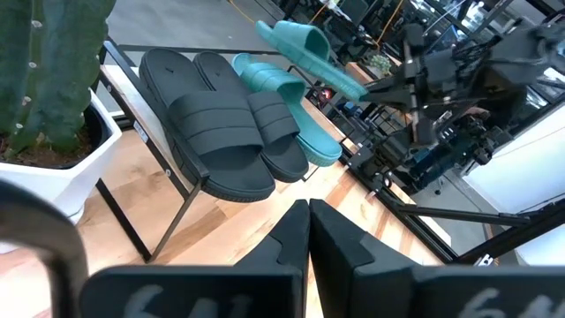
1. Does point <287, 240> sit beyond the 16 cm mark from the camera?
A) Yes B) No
B
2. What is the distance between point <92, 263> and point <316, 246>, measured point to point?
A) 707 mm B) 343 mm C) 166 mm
B
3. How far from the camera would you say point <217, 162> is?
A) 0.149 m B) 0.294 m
B
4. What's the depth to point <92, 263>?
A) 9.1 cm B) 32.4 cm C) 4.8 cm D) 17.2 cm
B
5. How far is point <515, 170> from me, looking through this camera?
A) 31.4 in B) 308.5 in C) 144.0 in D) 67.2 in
C
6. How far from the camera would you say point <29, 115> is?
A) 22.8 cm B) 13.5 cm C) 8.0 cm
A
